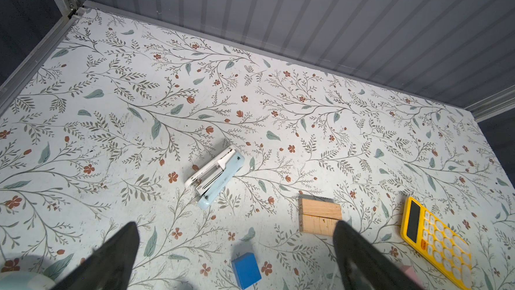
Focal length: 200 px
The gripper's remaining advance to be level with the dark blue block is 9 centimeters.
The distance from the fingertips to the pale blue stapler is 23 centimeters.
You point straight at the dark blue block after moving 2 centimeters to the right and 20 centimeters down.
